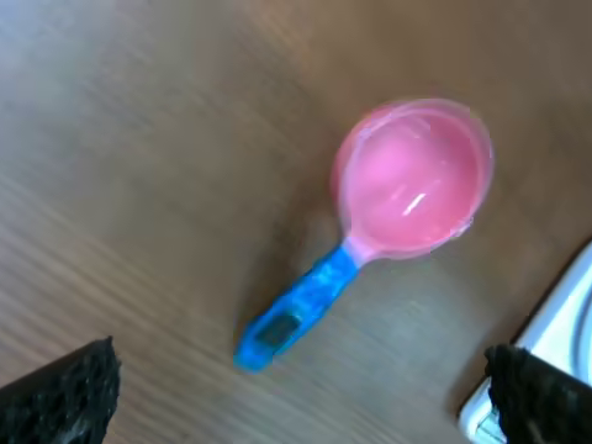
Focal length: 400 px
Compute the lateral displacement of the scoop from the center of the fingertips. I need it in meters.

Approximately 0.055m right.

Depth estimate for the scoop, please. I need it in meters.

The depth is 0.218m.

